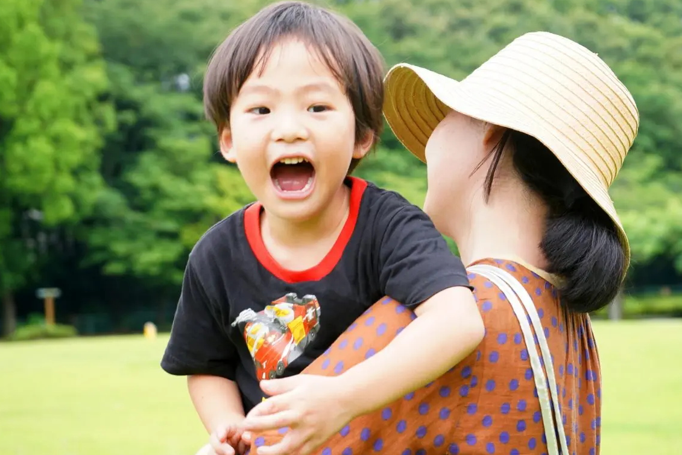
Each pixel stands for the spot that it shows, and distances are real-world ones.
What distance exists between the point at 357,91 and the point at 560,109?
1.41 feet

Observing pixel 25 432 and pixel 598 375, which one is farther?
pixel 25 432

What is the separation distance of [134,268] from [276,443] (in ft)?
81.6

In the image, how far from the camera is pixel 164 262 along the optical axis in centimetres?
2630

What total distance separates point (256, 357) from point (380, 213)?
372 mm

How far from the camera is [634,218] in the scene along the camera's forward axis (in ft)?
88.0

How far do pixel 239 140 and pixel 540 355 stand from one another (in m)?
0.67

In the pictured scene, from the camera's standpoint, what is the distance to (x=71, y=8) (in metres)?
26.2

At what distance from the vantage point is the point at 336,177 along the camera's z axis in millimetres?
1669

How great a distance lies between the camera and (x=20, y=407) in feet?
30.5

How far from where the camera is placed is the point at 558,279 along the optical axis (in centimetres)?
173

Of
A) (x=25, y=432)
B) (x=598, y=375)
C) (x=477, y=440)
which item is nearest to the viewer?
(x=477, y=440)

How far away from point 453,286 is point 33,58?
23.4 meters

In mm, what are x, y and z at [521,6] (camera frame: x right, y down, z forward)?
(7414, -9058, 36504)

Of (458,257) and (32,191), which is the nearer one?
(458,257)

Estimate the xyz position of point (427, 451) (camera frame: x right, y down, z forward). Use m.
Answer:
(0.14, 0.37, 1.47)

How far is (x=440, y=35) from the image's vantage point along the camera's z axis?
3369 cm

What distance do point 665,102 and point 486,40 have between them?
6.63 metres

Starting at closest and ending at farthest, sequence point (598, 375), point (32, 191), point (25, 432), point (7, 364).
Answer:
point (598, 375) → point (25, 432) → point (7, 364) → point (32, 191)

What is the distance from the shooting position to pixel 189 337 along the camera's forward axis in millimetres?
1829

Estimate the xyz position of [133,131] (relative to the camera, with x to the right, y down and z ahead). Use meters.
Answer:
(-6.59, -3.06, 28.19)

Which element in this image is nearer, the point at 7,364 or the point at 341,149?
the point at 341,149

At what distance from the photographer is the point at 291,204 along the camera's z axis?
1.65m
